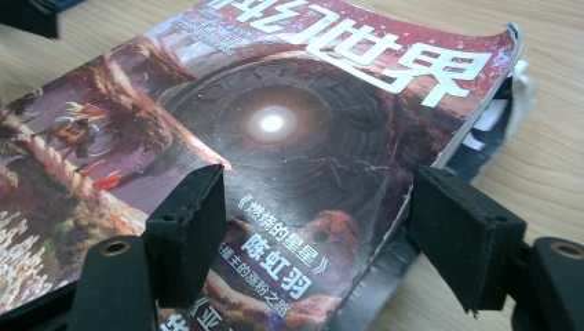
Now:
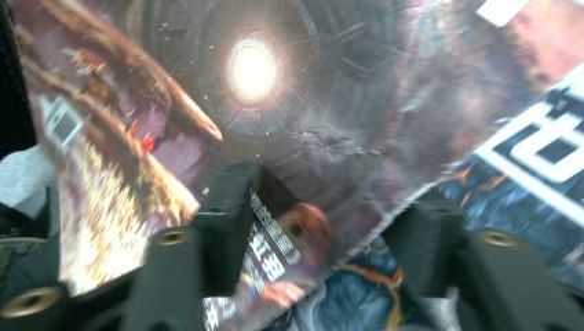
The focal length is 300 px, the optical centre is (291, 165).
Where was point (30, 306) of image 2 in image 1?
on the gripper
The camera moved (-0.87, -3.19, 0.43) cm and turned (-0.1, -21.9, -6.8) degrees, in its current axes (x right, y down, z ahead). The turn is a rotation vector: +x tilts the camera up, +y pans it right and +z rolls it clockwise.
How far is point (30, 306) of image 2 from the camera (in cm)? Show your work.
Same point in image 1: it moves with the camera, so can't triangulate
Depth by eye: about 5.0 cm
